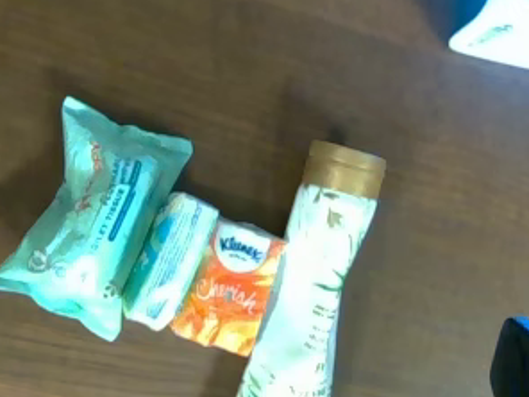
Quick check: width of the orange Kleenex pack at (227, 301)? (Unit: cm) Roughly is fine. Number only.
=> 5
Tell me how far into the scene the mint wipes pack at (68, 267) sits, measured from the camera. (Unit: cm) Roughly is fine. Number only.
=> 32
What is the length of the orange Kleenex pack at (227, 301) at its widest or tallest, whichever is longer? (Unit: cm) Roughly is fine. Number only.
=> 7
